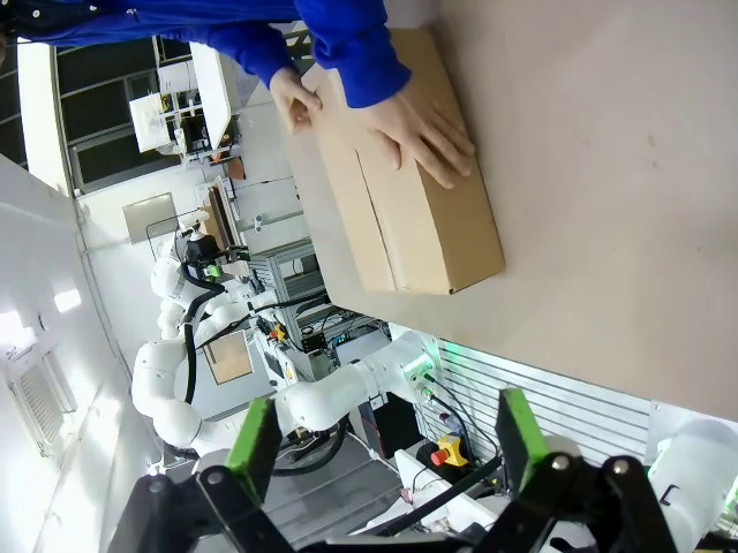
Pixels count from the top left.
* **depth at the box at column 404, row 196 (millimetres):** 525
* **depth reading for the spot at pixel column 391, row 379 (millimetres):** 1033
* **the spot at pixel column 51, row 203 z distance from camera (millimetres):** 3840
